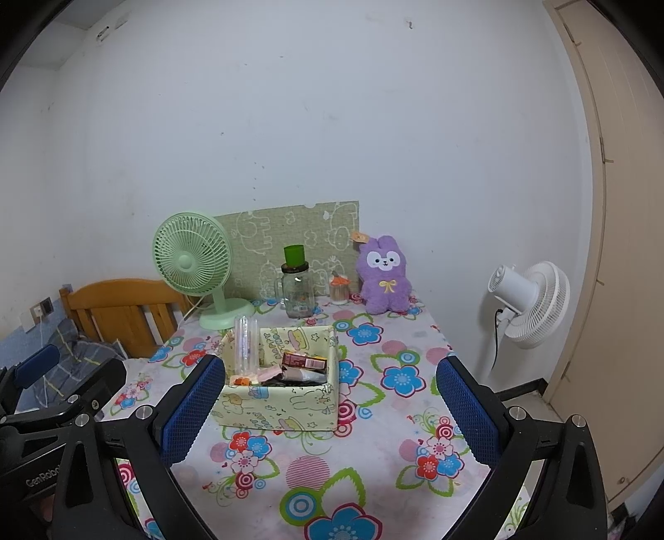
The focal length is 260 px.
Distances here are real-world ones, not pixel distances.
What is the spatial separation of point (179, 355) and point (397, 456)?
0.529m

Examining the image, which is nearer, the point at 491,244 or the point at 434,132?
the point at 434,132

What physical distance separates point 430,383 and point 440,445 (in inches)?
5.35

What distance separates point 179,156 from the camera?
646 millimetres

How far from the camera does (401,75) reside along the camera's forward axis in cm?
55.9

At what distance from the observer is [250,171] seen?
67.8 centimetres

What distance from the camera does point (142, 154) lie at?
630 millimetres

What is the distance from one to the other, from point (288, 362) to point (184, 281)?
356 millimetres

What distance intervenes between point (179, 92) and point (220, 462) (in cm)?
100.0

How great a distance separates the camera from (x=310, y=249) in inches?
30.11

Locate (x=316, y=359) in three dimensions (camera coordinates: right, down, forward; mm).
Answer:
(-22, 120, 402)

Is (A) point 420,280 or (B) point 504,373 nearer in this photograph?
(A) point 420,280

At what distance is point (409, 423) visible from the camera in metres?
0.332

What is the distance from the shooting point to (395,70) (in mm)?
553

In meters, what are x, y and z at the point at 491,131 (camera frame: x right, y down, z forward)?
(0.532, -0.507, 0.607)

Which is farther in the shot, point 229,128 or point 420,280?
point 420,280

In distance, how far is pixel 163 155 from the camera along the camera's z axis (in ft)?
2.096

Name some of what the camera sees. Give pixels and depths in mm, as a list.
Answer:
- white floor fan (526, 305): 608 mm
